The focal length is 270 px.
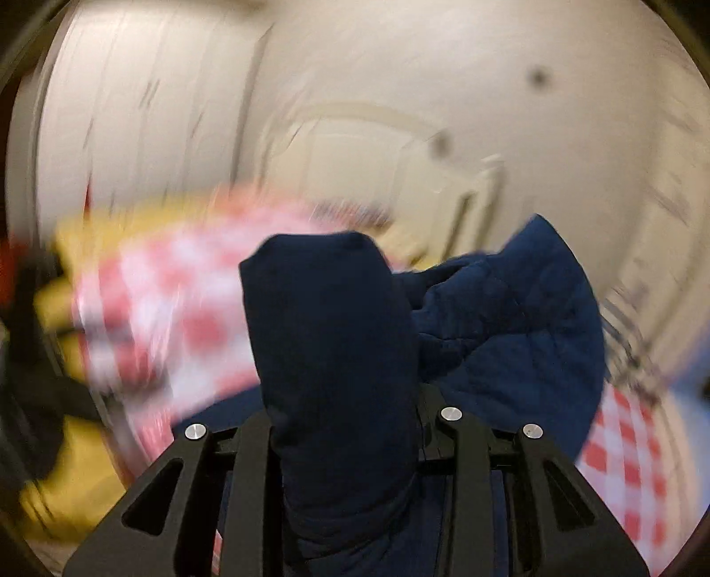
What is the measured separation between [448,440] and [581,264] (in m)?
1.31

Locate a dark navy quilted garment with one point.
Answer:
(510, 320)

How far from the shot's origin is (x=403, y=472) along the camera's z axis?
0.217 feet

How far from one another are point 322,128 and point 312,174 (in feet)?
0.97

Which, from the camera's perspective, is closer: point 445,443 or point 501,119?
point 445,443

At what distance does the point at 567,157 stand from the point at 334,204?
43.75 inches

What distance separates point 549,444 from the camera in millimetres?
55

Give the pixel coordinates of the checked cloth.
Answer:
[177,310]

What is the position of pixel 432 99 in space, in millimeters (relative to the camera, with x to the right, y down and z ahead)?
(374, -961, 1067)

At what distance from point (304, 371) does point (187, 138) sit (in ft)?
7.43

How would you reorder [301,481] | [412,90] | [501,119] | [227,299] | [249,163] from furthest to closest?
[249,163], [412,90], [501,119], [227,299], [301,481]

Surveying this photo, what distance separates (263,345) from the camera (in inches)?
3.04

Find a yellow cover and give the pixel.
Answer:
(80,479)

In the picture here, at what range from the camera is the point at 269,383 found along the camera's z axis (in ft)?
0.24

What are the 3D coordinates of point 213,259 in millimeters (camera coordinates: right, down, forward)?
(-253, -59, 430)

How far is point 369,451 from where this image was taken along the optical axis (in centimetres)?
6.8

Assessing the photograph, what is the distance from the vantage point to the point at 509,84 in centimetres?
82.9

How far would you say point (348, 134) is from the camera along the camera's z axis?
4.361ft

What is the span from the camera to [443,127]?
1076 millimetres

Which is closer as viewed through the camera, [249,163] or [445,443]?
[445,443]
